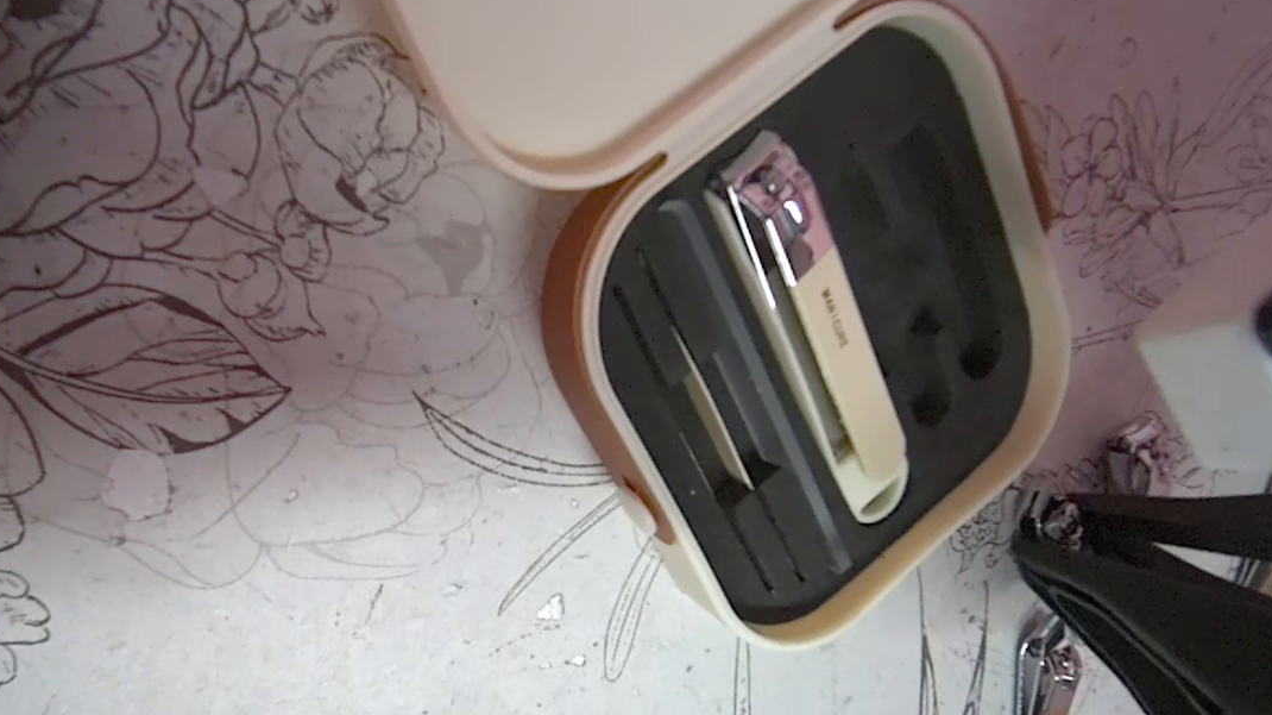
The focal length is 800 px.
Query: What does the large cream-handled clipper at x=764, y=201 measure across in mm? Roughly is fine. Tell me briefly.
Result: Just about 20 millimeters.
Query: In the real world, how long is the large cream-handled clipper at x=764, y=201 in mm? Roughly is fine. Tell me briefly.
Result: 84 millimeters end to end.
